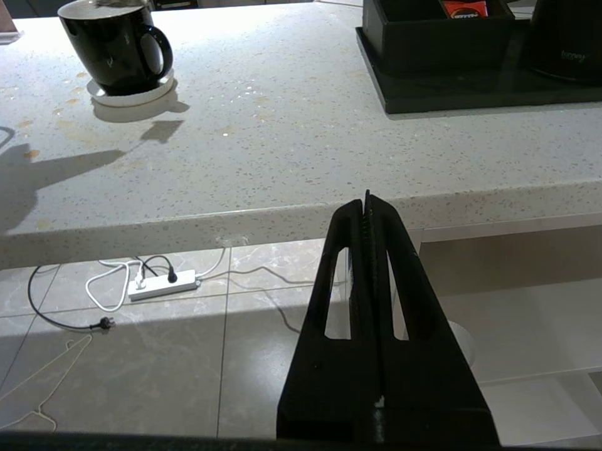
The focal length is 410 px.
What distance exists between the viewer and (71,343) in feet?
4.220

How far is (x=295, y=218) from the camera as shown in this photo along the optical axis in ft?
1.077

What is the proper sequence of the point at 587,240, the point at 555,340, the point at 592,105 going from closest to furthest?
1. the point at 592,105
2. the point at 555,340
3. the point at 587,240

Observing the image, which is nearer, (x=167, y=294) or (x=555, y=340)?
(x=555, y=340)

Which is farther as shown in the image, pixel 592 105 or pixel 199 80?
pixel 199 80

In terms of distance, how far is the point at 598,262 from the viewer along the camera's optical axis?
0.704 metres

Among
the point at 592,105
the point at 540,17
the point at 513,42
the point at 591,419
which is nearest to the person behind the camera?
the point at 592,105

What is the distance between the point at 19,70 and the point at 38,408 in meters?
0.982

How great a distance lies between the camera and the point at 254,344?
48.22 inches

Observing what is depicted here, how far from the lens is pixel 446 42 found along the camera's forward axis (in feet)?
1.532

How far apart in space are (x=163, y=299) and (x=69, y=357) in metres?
0.307

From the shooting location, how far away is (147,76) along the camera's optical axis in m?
0.474

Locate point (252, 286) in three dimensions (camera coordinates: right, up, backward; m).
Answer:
(-0.160, -0.206, -1.367)

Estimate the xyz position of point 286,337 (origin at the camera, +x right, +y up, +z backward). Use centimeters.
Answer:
(-4.3, -34.4, -123.2)

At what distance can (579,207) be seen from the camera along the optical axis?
336mm

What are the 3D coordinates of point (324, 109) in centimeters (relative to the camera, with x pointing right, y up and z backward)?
(2.7, 12.9, -44.6)

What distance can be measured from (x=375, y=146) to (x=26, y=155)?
348 millimetres

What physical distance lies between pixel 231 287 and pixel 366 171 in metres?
1.086

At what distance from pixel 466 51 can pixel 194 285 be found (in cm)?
116.2

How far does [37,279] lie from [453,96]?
1545mm

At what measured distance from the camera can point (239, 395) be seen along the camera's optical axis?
44.31 inches

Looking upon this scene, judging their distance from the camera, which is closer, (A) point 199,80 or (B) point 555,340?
(A) point 199,80

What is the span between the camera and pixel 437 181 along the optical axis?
1.107ft
